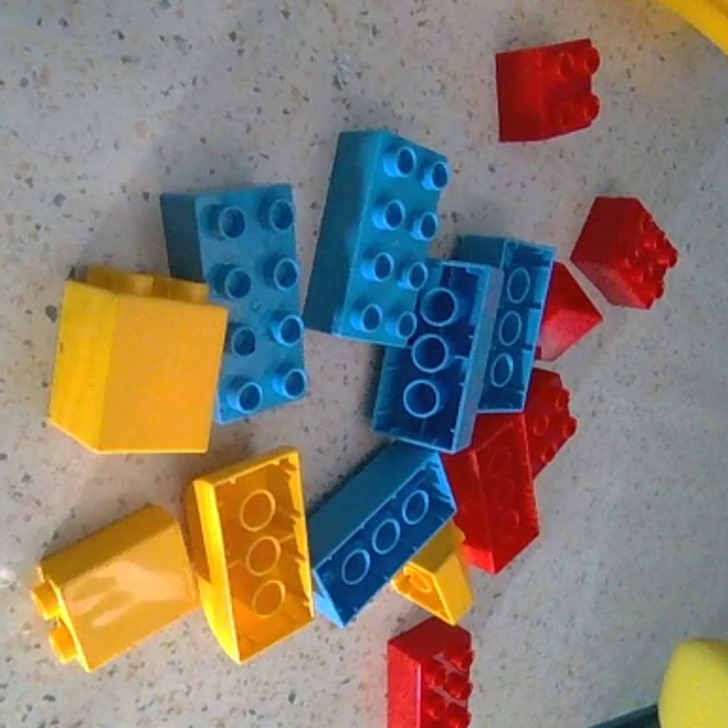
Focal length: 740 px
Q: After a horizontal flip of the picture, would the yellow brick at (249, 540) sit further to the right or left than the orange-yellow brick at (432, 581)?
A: right
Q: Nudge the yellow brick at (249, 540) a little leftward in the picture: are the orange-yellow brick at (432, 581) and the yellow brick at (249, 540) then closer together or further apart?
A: further apart
